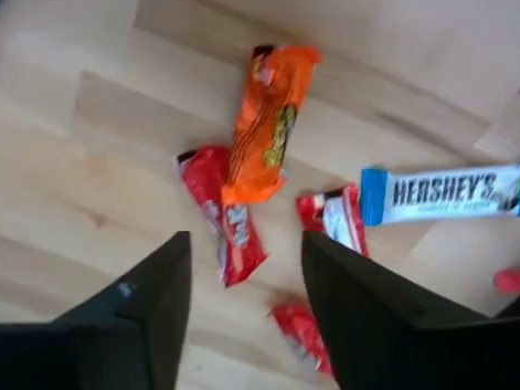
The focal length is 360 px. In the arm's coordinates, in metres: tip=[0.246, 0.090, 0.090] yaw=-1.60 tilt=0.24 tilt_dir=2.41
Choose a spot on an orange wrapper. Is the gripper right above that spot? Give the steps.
Orange wrapper: at (268, 125)
Spot straight below the gripper: (269, 149)
Error right in the image ≈ -0.001 m
Error up in the image ≈ 0.011 m
Image right, in the arm's axes = (cos(yaw), sin(yaw)) = (cos(-1.60), sin(-1.60)) = (-0.029, -1.000)
Image up, in the arm's axes = (-sin(yaw), cos(yaw)) = (1.000, -0.029)
Move = error right * image right + error up * image up = -0.001 * (-0.029, -1.000) + 0.011 * (1.000, -0.029) = (0.011, 0.001) m
New position = tip + move = (0.246, 0.090) + (0.011, 0.001) = (0.257, 0.091) m
Distance to move = sqrt(0.011^2 + 0.001^2) = 0.011 m
Lined up (within 0.02 m)? 0.011 < 0.02, so yes
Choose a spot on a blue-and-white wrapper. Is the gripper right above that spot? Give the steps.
Blue-and-white wrapper: at (456, 191)
Spot straight below the gripper: (269, 149)
Error right in the image ≈ 0.102 m
Error up in the image ≈ -0.026 m
Image right, in the arm's axes = (cos(yaw), sin(yaw)) = (cos(-1.60), sin(-1.60)) = (-0.029, -1.000)
Image up, in the arm's axes = (-sin(yaw), cos(yaw)) = (1.000, -0.029)
Move = error right * image right + error up * image up = 0.102 * (-0.029, -1.000) + (-0.026) * (1.000, -0.029) = (-0.029, -0.101) m
New position = tip + move = (0.246, 0.090) + (-0.029, -0.101) = (0.217, -0.011) m
Distance to move = sqrt((-0.029)^2 + (-0.101)^2) = 0.105 m
Lined up (within 0.02 m)? 0.105 >= 0.02, so no
